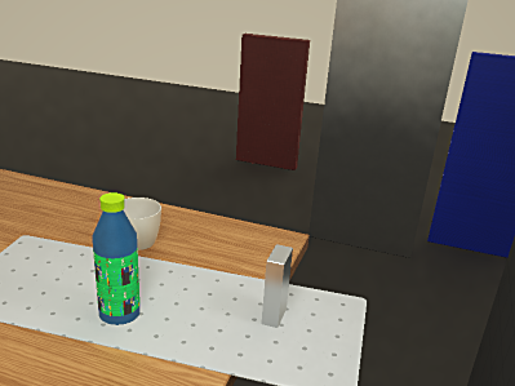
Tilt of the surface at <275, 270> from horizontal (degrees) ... 90
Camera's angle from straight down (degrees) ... 65
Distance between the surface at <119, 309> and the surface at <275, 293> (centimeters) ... 21.0
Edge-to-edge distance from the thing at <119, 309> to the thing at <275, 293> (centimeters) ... 17.0
